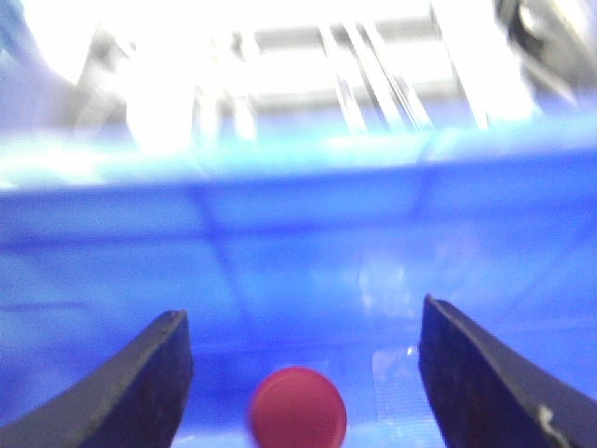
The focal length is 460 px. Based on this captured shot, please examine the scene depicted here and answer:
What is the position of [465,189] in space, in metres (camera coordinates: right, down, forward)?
(0.061, -0.008, 0.165)

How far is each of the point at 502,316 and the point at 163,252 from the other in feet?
0.632

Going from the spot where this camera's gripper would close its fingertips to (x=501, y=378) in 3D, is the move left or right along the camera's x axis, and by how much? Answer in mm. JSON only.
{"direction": "right", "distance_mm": 31}

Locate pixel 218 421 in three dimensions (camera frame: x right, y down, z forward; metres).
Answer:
(-0.044, 0.119, 0.265)

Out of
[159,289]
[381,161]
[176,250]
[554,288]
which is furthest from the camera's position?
[554,288]

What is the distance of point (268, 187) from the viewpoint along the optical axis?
0.519 feet

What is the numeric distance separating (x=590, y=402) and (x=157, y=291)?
182 mm

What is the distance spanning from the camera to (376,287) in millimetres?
223

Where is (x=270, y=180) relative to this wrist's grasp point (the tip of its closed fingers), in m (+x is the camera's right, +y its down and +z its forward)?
(-0.012, -0.043, 0.042)

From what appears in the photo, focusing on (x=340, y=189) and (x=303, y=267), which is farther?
(x=303, y=267)

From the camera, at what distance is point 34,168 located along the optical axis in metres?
0.164

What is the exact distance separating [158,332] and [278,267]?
0.106 metres

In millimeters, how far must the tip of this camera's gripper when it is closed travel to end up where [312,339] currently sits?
167

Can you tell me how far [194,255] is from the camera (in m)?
0.191

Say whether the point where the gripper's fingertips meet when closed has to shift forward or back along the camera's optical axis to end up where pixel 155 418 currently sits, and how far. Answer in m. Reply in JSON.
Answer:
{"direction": "back", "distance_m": 0.025}

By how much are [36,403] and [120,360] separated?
226 millimetres

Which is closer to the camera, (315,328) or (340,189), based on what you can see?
(340,189)

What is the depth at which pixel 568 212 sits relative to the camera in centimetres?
18.0

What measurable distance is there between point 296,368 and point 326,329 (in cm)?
6.6

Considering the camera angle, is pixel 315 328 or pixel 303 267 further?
pixel 315 328

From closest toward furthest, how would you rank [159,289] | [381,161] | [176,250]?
1. [381,161]
2. [176,250]
3. [159,289]

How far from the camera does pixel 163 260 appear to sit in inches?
7.61

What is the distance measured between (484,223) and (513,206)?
0.51 inches

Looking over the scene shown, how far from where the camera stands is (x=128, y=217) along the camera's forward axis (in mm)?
168

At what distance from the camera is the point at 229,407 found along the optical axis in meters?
0.268

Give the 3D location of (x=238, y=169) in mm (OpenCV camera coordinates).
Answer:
(-20, -15, 160)

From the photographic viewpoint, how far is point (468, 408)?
0.089 meters
